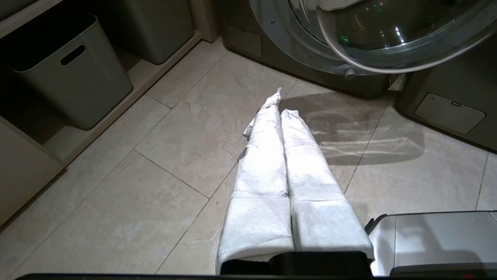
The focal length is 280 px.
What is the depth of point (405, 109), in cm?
91.2
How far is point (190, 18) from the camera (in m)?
1.111
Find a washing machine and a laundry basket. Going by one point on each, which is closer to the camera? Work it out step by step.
Washing machine: pixel (302, 6), depth ≈ 51.1 cm
Laundry basket: pixel (90, 75), depth ≈ 82.9 cm
Compare the depths: 51.1 < 82.9
Answer: washing machine
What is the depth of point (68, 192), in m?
0.863
